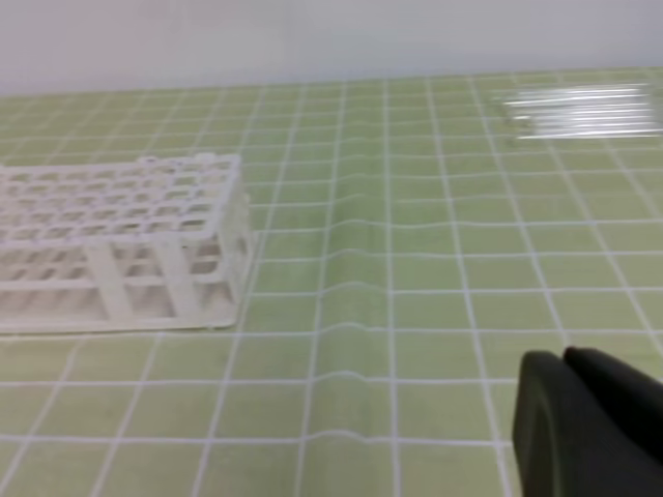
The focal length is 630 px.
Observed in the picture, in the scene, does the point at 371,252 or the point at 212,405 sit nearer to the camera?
the point at 212,405

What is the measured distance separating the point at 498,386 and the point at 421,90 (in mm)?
453

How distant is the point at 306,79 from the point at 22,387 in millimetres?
526

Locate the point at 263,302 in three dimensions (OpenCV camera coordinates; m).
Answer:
(-0.036, 0.023, 0.398)

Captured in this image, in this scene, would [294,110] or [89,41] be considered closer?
[294,110]

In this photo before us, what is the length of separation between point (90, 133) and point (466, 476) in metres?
0.544

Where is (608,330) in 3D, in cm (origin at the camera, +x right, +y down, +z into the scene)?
(16.0, 3.6, 35.4)

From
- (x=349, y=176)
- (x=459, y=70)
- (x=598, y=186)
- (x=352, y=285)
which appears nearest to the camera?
(x=352, y=285)

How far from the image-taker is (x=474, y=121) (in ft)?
2.021

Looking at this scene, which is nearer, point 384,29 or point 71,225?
point 71,225

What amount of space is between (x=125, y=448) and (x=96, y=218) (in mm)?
138

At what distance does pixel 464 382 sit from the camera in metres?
0.328

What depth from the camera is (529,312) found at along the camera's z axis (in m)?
0.372

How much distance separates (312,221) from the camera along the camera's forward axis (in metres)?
0.478

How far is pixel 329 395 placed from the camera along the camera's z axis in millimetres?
327

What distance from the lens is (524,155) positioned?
1.791 feet

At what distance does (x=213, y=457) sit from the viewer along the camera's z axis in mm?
300

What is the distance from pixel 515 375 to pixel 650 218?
19.7 centimetres

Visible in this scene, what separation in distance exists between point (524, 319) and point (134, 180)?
25.8 centimetres

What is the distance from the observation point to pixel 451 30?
0.721 metres

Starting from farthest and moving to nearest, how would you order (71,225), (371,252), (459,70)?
(459,70) > (371,252) > (71,225)

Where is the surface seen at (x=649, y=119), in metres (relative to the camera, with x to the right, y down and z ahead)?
(0.305, -0.137, 0.589)

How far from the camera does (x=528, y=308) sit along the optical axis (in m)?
0.375
